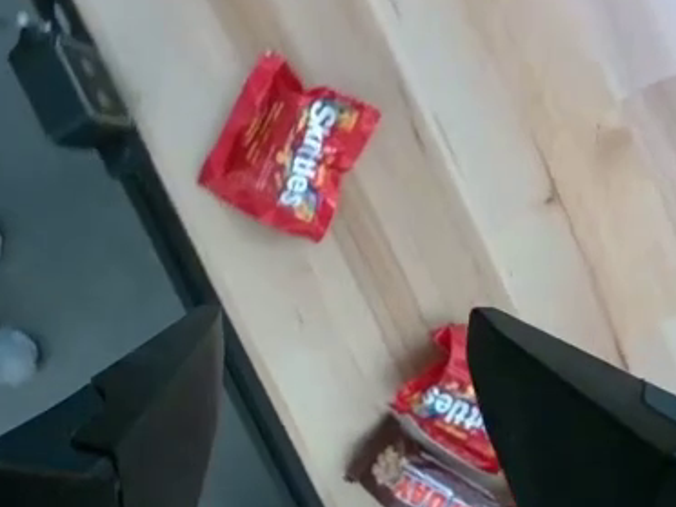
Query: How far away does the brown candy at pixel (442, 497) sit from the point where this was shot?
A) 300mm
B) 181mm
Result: A
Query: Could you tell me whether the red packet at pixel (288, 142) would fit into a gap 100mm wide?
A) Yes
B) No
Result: A
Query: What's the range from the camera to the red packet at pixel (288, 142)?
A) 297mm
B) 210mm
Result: A
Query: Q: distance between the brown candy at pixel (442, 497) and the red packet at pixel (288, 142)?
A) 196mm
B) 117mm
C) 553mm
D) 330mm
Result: A
